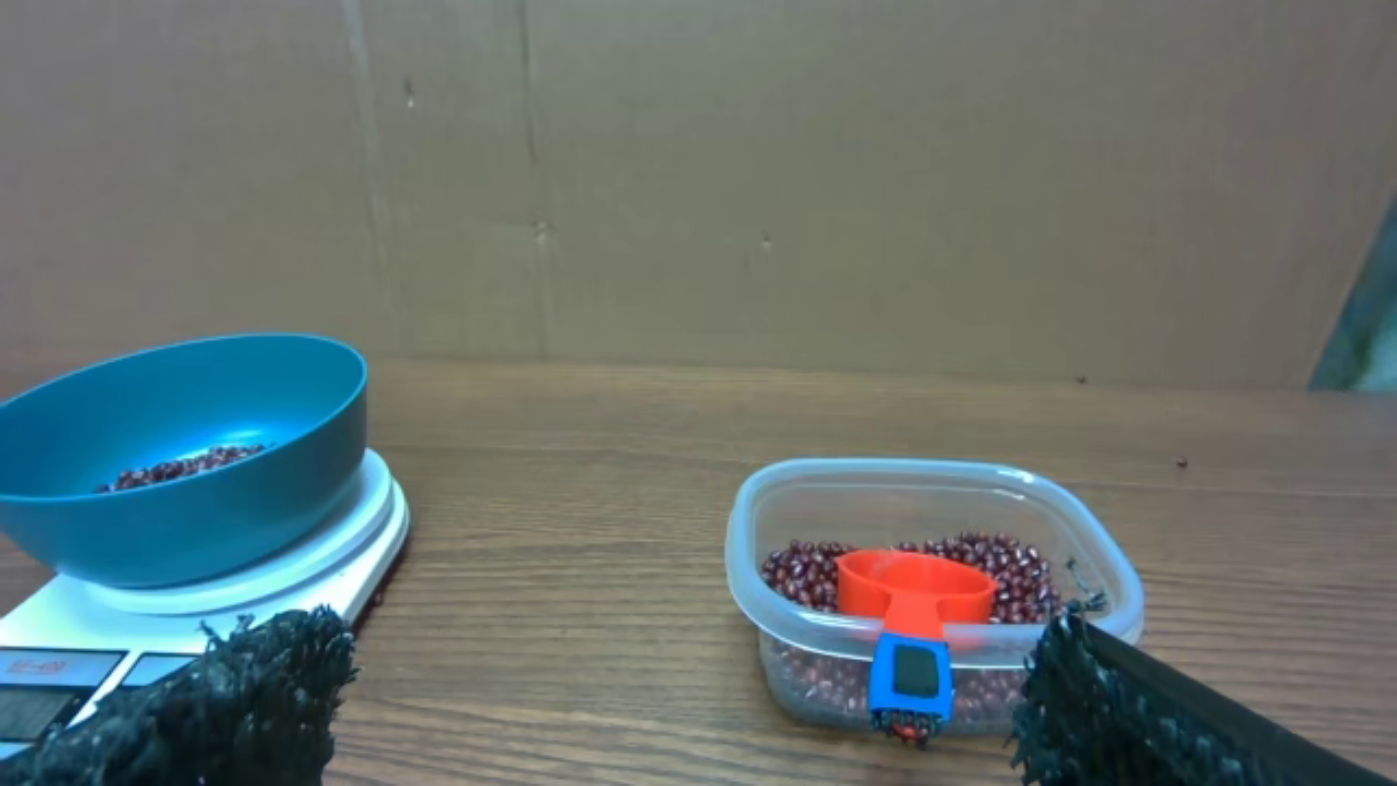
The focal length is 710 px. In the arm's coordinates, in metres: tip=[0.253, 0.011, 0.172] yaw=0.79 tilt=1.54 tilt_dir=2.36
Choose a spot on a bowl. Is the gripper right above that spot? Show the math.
Bowl: pixel (177, 400)
Going straight down, the gripper lands: below the image
Gap right in the image ≈ -0.295 m
Gap up in the image ≈ 0.288 m
Image right, in the arm's axes = (cos(yaw), sin(yaw)) = (cos(0.79), sin(0.79)) = (0.704, 0.710)
Image up, in the arm's axes = (-sin(yaw), cos(yaw)) = (-0.710, 0.704)
Move = gap right * image right + gap up * image up = -0.295 * (0.704, 0.710) + 0.288 * (-0.710, 0.704) = (-0.412, -0.007) m
Goal = tip + move = (0.253, 0.011) + (-0.412, -0.007) = (-0.159, 0.004) m
Length of the move = sqrt((-0.412)^2 + (-0.007)^2) = 0.412 m
Lined up (within 0.02 m)? 0.412 >= 0.02, so no
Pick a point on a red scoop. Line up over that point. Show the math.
Red scoop: pixel (913, 601)
Going straight down, the gripper lands: below the image
Gap right in the image ≈ 0.083 m
Gap up in the image ≈ 0.133 m
Image right, in the arm's axes = (cos(yaw), sin(yaw)) = (cos(0.79), sin(0.79)) = (0.704, 0.710)
Image up, in the arm's axes = (-sin(yaw), cos(yaw)) = (-0.710, 0.704)
Move = gap right * image right + gap up * image up = 0.083 * (0.704, 0.710) + 0.133 * (-0.710, 0.704) = (-0.036, 0.153) m
Goal = tip + move = (0.253, 0.011) + (-0.036, 0.153) = (0.217, 0.164) m
Length of the move = sqrt((-0.036)^2 + 0.153^2) = 0.157 m
Lined up already (within 0.02 m)? 0.157 >= 0.02, so no
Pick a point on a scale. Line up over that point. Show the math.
Scale: pixel (94, 640)
Going straight down, the gripper lands: below the image
Gap right in the image ≈ -0.262 m
Gap up in the image ≈ 0.158 m
Image right, in the arm's axes = (cos(yaw), sin(yaw)) = (cos(0.79), sin(0.79)) = (0.704, 0.710)
Image up, in the arm's axes = (-sin(yaw), cos(yaw)) = (-0.710, 0.704)
Move = gap right * image right + gap up * image up = -0.262 * (0.704, 0.710) + 0.158 * (-0.710, 0.704) = (-0.297, -0.075) m
Goal = tip + move = (0.253, 0.011) + (-0.297, -0.075) = (-0.044, -0.064) m
Length of the move = sqrt((-0.297)^2 + (-0.075)^2) = 0.306 m
Lined up already (within 0.02 m)? 0.306 >= 0.02, so no
